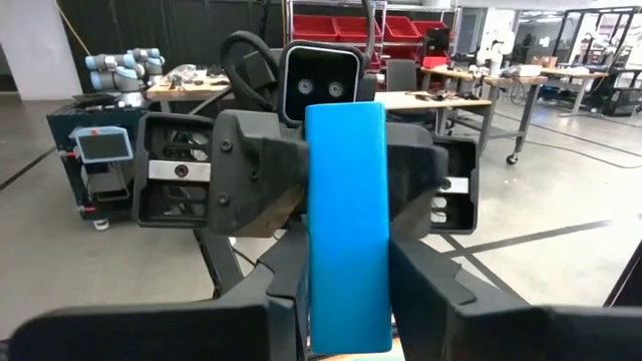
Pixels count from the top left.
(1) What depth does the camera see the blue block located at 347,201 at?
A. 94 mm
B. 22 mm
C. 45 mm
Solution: A
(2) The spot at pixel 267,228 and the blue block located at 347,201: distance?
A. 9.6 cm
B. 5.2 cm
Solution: B
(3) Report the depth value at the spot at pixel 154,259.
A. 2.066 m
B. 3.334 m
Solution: A
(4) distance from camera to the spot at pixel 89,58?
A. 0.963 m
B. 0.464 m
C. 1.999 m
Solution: C
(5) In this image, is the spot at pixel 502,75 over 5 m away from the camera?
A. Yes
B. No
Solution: B
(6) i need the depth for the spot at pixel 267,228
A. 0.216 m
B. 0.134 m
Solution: B
